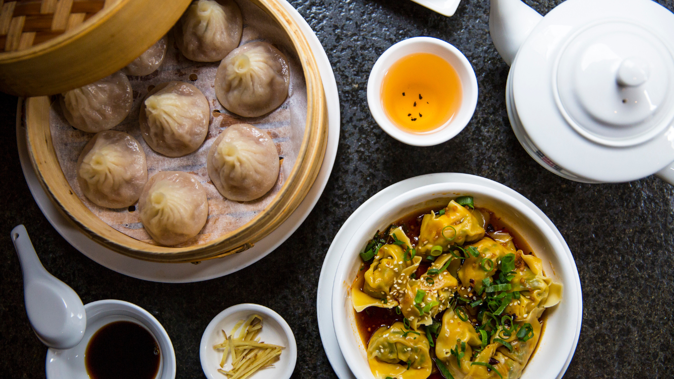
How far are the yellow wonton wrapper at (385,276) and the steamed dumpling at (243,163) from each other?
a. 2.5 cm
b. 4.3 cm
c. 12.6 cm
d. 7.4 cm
c
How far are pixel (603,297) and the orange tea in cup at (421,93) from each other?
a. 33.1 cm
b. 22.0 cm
b
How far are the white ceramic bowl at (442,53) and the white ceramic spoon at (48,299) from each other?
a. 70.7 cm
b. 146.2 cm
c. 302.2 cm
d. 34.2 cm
d
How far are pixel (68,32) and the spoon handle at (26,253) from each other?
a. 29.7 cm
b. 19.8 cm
b
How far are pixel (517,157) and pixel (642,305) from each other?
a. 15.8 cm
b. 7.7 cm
a
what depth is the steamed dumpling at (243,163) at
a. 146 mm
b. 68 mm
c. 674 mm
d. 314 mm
d
